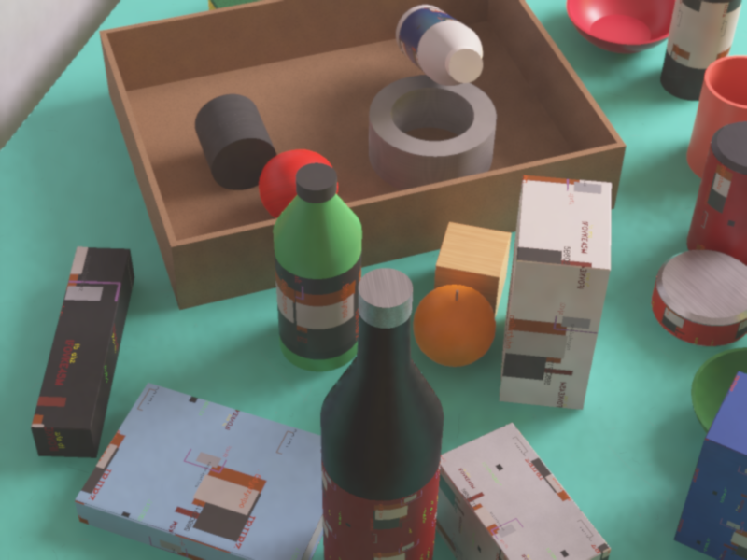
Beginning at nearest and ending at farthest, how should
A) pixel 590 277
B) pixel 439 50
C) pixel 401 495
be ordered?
pixel 401 495 → pixel 590 277 → pixel 439 50

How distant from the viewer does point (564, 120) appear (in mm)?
1304

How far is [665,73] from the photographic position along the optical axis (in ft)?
4.472

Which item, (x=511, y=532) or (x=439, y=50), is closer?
(x=511, y=532)

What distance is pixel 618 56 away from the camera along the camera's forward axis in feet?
4.619

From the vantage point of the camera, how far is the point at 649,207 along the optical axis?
4.118 ft

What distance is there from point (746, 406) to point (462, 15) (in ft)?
2.040

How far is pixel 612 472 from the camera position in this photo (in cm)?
105.4

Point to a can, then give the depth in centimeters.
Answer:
(702, 298), 113.1 centimeters

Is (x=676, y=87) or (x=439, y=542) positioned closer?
(x=439, y=542)

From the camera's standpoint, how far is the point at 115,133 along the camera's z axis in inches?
51.81

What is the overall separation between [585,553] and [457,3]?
0.681 metres

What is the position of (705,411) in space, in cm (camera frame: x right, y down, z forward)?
(25.7, 10.2, 107.9)

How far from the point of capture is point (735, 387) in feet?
3.128

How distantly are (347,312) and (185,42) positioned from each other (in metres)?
0.395

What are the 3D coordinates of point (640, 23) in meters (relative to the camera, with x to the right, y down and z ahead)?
(0.276, -0.265, 1.440)

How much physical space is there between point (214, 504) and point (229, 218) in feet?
1.050

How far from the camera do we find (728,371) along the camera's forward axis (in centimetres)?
109.8
